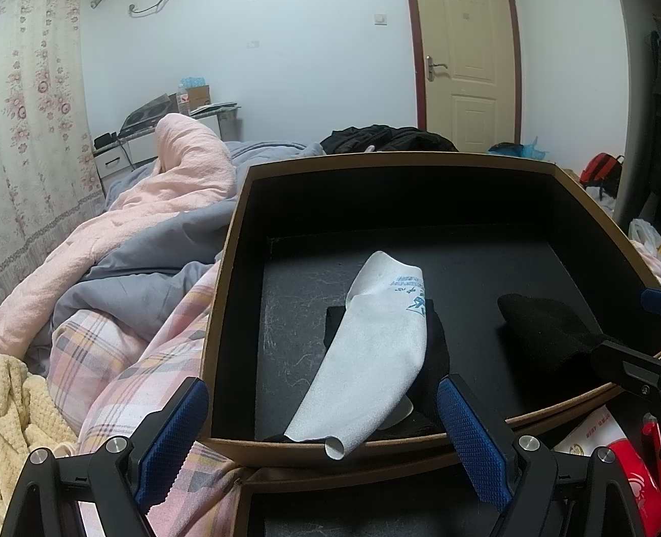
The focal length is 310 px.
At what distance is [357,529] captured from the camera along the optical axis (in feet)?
0.368

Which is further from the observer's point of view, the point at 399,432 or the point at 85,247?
the point at 85,247

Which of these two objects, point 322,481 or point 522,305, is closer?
point 322,481

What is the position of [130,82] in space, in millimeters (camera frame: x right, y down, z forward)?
(-1376, -1341, 1549)

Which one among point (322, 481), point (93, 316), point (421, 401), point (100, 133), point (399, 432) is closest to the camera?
point (322, 481)

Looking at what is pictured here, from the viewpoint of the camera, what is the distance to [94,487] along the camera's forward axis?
0.137ft

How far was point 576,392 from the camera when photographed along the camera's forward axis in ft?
0.523

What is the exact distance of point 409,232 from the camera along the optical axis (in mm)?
304

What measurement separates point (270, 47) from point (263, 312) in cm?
205.5

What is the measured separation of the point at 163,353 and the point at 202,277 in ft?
0.349

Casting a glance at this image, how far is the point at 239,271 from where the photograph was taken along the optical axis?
197mm

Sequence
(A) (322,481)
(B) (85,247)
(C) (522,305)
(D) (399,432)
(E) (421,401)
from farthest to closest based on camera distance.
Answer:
(B) (85,247) → (C) (522,305) → (E) (421,401) → (D) (399,432) → (A) (322,481)

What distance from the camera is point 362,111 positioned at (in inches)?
76.28

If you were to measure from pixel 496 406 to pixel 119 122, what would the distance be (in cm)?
250.6

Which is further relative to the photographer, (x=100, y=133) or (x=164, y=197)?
(x=100, y=133)

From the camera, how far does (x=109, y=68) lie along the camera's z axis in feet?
4.740

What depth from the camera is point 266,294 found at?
0.256 m

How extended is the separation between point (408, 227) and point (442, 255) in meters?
0.049

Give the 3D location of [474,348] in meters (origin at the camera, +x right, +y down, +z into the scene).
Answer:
(0.105, 0.057, 0.204)

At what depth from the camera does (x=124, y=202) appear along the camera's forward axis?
0.492 m

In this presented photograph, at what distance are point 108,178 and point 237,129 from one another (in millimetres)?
923

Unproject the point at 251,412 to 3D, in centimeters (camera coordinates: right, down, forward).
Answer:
(-4.9, 8.9, 17.5)

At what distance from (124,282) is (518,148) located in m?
2.454
